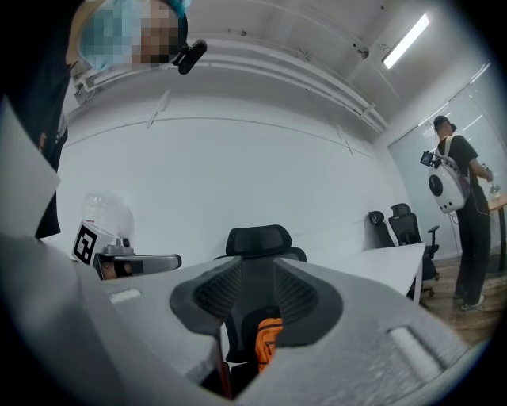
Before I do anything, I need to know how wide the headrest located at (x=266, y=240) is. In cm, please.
16.5 cm
